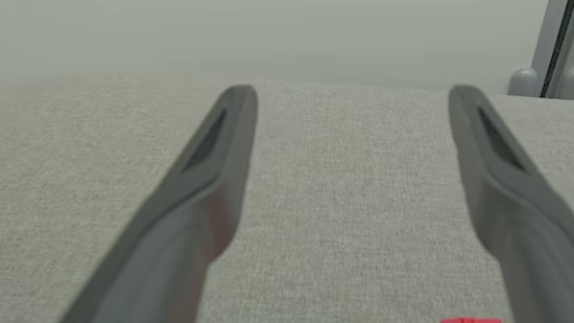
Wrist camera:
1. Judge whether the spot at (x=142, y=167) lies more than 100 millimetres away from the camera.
Yes
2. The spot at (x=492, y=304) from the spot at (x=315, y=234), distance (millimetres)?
96
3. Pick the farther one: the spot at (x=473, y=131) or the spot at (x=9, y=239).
spot at (x=9, y=239)
